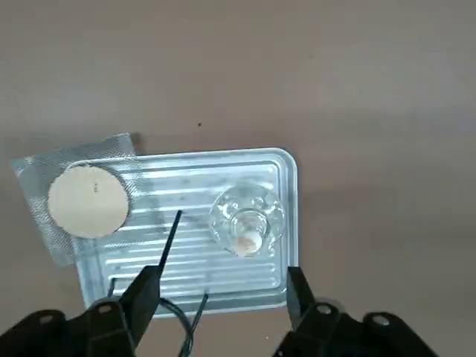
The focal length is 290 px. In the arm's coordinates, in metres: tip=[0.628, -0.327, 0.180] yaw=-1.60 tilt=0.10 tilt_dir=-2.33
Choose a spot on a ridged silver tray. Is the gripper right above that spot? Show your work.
Ridged silver tray: at (186, 182)
Where the gripper would land: (222, 196)
Offset right in the picture ≈ -0.041 m
Offset up in the picture ≈ 0.017 m
Picture right, in the arm's axes = (cos(yaw), sin(yaw)) = (cos(-1.60), sin(-1.60)) = (-0.029, -1.000)
Picture up, in the arm's axes = (-sin(yaw), cos(yaw)) = (1.000, -0.029)
Move = offset right × picture right + offset up × picture up = -0.041 × (-0.029, -1.000) + 0.017 × (1.000, -0.029) = (0.018, 0.041) m
Target = tip + move = (0.628, -0.327) + (0.018, 0.041) = (0.646, -0.286) m
Length of the move = √(0.018² + 0.041²) = 0.045 m
Lined up (within 0.02 m)? 0.045 ≥ 0.02, so no
